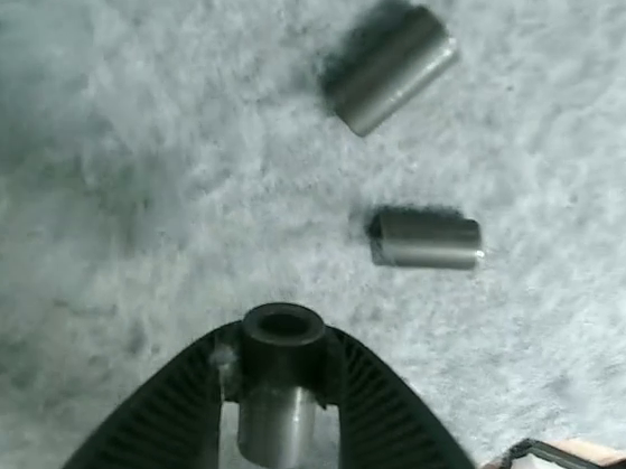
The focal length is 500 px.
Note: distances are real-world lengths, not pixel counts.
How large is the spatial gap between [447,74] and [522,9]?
0.025 metres

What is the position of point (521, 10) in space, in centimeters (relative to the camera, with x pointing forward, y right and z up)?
(14.3, 5.8, 6.2)

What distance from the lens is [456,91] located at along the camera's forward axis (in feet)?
0.502

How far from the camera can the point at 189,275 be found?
181 mm

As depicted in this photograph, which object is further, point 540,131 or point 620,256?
point 620,256

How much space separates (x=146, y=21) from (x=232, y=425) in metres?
0.165

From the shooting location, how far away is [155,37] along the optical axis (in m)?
0.140

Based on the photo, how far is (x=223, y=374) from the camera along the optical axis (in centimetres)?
10.5

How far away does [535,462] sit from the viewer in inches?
9.41

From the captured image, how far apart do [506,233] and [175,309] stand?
12.4cm

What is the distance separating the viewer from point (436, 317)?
0.646ft

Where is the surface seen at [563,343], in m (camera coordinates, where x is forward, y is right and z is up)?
(0.208, 0.103, -0.045)

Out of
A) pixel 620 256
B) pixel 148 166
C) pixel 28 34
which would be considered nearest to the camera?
pixel 28 34

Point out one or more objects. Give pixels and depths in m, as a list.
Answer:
- sleeve (277, 390): 0.105 m

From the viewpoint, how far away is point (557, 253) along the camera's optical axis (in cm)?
18.6

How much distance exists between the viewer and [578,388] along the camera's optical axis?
0.223 meters

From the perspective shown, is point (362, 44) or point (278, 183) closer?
point (362, 44)

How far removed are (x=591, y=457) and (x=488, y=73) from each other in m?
0.204
